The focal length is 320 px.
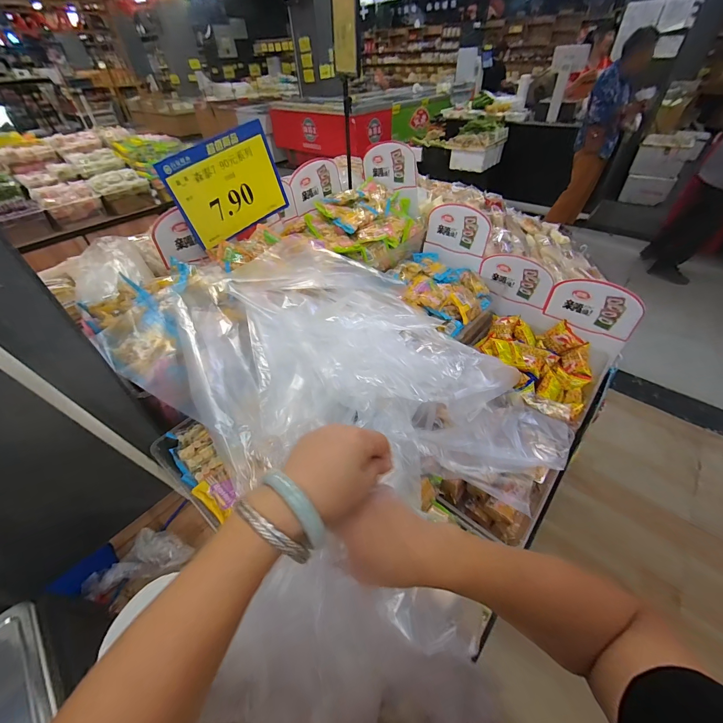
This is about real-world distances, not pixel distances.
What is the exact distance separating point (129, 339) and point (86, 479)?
261 mm

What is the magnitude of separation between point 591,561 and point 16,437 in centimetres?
186.0

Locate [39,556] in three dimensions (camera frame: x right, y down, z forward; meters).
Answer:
(-0.477, 0.289, 0.478)

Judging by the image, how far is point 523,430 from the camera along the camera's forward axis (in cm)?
66.9

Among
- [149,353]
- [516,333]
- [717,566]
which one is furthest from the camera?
[717,566]

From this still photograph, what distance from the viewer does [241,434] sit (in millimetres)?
515

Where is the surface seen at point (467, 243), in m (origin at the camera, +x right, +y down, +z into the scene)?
(0.323, -0.358, 0.980)

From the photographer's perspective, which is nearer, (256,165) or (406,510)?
(406,510)

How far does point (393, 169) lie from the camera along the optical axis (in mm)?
1025

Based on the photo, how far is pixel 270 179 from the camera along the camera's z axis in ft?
2.86

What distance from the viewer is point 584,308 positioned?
0.85 m

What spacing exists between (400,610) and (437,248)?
1.00m

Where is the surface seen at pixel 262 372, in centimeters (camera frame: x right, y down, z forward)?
(-16.6, 1.8, 54.1)

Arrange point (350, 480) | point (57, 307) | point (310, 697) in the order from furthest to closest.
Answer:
point (57, 307) > point (310, 697) > point (350, 480)

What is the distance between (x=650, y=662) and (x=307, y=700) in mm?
292

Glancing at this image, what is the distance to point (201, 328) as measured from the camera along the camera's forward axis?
1.990 ft

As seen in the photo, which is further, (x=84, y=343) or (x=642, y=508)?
(x=642, y=508)

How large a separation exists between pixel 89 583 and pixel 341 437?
59.1 centimetres

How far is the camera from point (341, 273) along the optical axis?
0.77 m

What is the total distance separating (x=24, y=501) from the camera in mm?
468

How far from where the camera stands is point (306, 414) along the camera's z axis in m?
0.56

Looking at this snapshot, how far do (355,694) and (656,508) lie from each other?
1.78 m

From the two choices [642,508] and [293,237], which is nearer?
[293,237]
